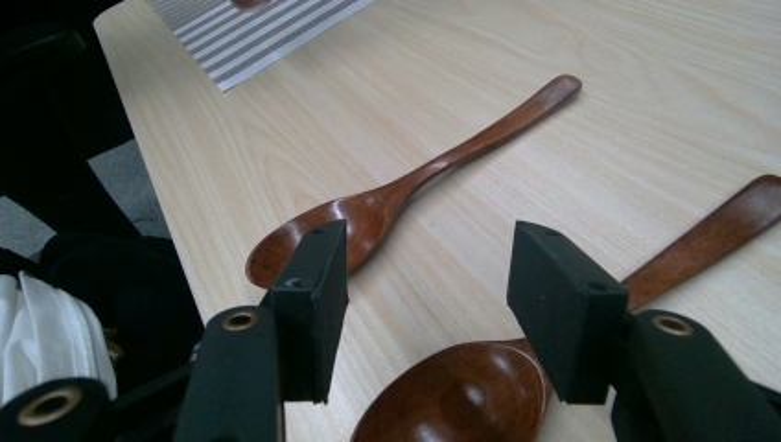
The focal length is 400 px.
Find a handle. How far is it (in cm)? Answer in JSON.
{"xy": [745, 216], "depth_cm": 14.5}
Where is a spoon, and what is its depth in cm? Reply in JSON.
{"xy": [369, 209], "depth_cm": 18.4}
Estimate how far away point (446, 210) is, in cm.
18.5
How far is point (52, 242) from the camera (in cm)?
33.8
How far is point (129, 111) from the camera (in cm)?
31.3
